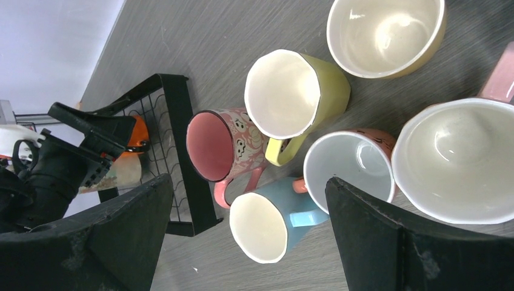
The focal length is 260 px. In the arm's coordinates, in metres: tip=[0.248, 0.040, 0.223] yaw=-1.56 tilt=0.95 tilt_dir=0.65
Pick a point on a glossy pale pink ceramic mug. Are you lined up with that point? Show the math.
Glossy pale pink ceramic mug: at (225, 140)
Going straight down, the gripper lands at: (363, 142)
Offset right in the image ≈ -0.125 m
Offset up in the image ≈ 0.001 m
Image right, in the arm's axes = (cos(yaw), sin(yaw)) = (cos(-1.56), sin(-1.56)) = (0.011, -1.000)
Image up, in the arm's axes = (-sin(yaw), cos(yaw)) = (1.000, 0.011)
Move = offset right × image right + offset up × image up = -0.125 × (0.011, -1.000) + 0.001 × (1.000, 0.011) = (0.000, 0.125) m
Goal = tip + move = (0.248, 0.040) + (0.000, 0.125) = (0.248, 0.165) m
Length of the move = √(0.000² + 0.125²) = 0.125 m
Lined up (within 0.02 m)? 0.125 ≥ 0.02, so no
